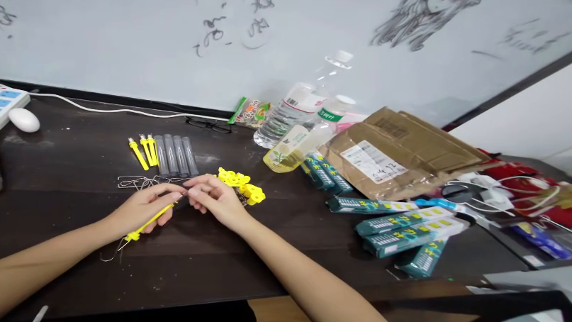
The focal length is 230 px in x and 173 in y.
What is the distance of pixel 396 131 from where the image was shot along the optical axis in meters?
0.64

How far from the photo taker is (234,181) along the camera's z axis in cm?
47.1

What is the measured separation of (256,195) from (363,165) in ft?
1.09

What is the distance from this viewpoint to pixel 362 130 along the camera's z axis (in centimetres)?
66.6

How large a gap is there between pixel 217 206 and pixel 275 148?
26.1cm

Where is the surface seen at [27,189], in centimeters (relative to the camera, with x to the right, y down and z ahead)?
(-39.6, 6.5, 25.2)

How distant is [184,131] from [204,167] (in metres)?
0.15

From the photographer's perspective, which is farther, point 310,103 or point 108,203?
point 310,103

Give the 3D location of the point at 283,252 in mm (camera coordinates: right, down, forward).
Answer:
(-7, 166, 345)

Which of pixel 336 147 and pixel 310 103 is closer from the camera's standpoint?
pixel 310 103

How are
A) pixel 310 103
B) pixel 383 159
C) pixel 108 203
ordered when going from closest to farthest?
pixel 108 203 < pixel 310 103 < pixel 383 159

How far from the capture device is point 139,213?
0.877ft

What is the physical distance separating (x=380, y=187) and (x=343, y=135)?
186mm

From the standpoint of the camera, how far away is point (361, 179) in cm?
67.4

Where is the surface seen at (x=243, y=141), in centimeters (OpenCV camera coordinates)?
(-11.2, -6.9, 63.1)

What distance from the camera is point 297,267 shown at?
0.34 metres

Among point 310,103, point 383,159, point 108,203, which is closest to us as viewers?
point 108,203

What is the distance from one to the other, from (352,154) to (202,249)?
1.592 feet

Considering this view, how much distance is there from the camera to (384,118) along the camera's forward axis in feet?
2.10

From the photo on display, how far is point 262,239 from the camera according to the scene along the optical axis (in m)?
0.34

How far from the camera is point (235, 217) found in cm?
34.2

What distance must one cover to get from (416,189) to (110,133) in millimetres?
695
